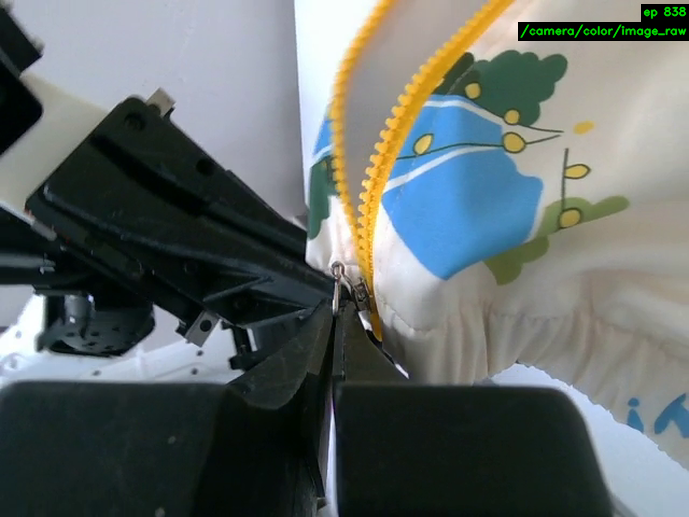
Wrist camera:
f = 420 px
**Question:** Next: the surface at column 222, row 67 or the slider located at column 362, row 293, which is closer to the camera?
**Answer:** the slider located at column 362, row 293

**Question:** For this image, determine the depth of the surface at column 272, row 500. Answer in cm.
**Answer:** 5 centimetres

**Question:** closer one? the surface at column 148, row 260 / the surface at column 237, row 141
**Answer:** the surface at column 148, row 260

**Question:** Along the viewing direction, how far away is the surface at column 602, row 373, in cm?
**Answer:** 13 centimetres

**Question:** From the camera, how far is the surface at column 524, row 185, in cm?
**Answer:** 11 centimetres

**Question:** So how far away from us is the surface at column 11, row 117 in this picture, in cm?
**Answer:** 16 centimetres

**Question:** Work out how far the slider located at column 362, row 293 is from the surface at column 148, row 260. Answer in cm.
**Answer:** 10 centimetres

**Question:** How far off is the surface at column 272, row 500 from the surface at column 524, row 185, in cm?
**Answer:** 9 centimetres

